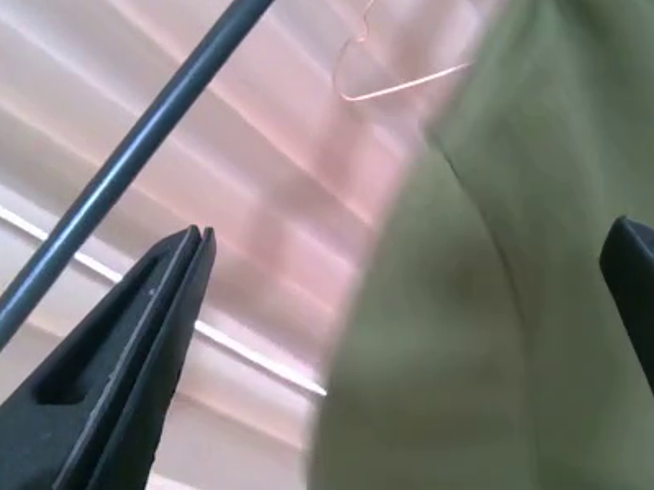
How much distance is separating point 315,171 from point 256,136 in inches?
3.92

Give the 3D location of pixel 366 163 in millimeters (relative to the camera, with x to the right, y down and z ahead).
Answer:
(61, -124, 804)

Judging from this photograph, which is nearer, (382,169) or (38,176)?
(38,176)

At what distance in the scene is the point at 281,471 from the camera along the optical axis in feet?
2.968

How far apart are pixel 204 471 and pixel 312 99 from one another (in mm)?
582

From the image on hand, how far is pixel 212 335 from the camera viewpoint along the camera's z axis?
0.756 m

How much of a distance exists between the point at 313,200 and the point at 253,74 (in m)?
0.192

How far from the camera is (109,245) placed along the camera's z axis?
2.204ft

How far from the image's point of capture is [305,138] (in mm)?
756

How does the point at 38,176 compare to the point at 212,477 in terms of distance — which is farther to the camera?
the point at 212,477

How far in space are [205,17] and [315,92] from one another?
0.167 meters

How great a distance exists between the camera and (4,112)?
1.979 ft

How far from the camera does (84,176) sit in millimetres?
654

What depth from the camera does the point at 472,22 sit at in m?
0.819

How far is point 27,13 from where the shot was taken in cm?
58.8

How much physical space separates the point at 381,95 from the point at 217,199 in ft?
0.933

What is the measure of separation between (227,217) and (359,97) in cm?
25.4

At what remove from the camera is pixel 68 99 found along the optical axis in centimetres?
62.1

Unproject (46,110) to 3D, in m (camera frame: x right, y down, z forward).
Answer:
(-0.310, -0.149, 0.617)

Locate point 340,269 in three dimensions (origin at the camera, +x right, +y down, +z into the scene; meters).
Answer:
(0.022, 0.038, 0.822)

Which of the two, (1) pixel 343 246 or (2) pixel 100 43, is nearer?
(2) pixel 100 43
